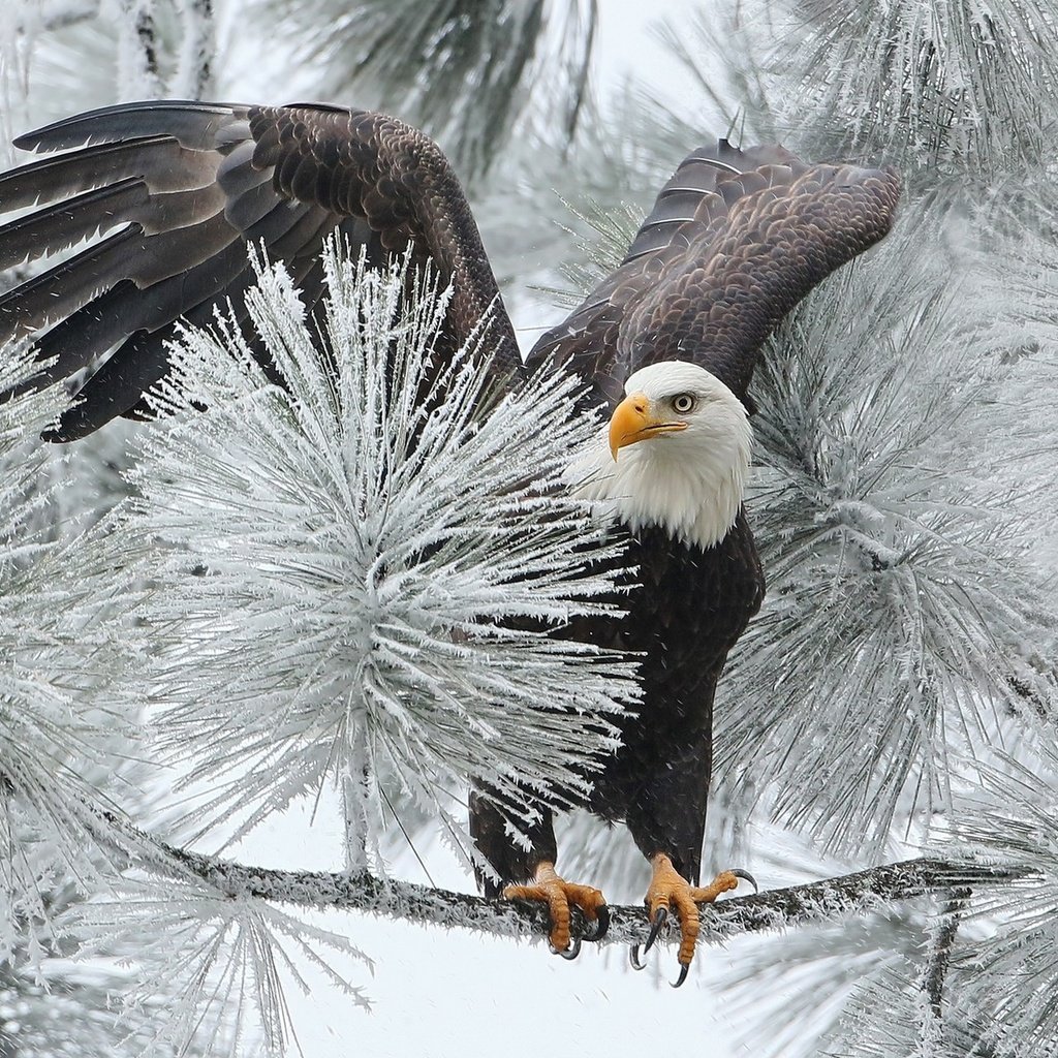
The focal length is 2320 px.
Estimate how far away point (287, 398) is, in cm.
152.0
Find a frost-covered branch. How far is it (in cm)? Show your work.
Position in the image: (538, 922)
Edge pixels: (126, 845), (1027, 877)
Size in the image = sqrt((1027 - 126)^2 + (877 - 845)^2) = 902 px
True size ≈ 70.0 cm
Depth = focal length * true size / size in the image = 2320 * 70.0 / 902 = 180.0 cm
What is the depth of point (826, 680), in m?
2.099
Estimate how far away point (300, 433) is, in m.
1.545
